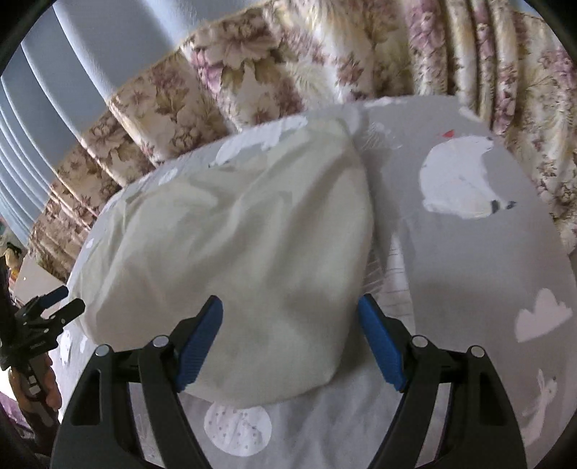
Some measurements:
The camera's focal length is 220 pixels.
The distance between the lens and the point at (357,166) is 18.2 cm.
The camera is separated from the point at (330,54) by 27.3 cm.
When the point at (445,218) and the point at (266,358) are compared by camera distance, the farther is the point at (445,218).
From the viewpoint of this photo, the point at (458,350) is 9.6 cm away.
The point at (247,334) lies at roughly 12.9 cm from the camera.
Along the camera's viewing axis, the point at (340,419) is 10.1 cm out.
